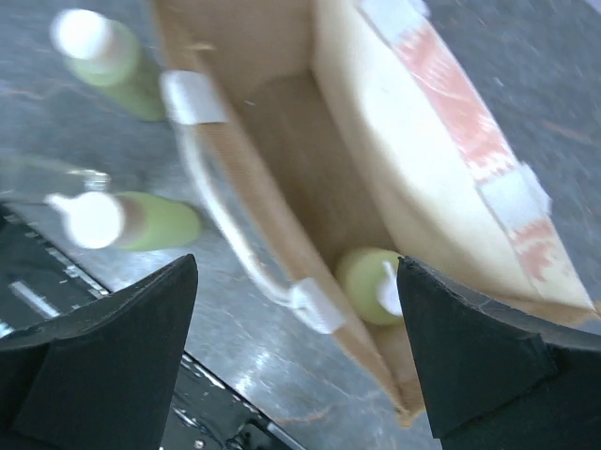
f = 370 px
point x=532, y=216 observed depth: 9.6 inches.
distance from point x=58, y=373 to point x=546, y=123: 23.1 inches.
point x=66, y=158 → point x=514, y=324 length: 21.7 inches.
point x=464, y=93 depth value: 9.9 inches.
range to point x=546, y=123: 19.2 inches.
point x=66, y=158 distance from viewpoint: 19.0 inches.
nearer the camera, point x=199, y=436 or point x=58, y=373: Point x=58, y=373.
point x=464, y=93 to point x=199, y=436 straight line: 19.4 inches.
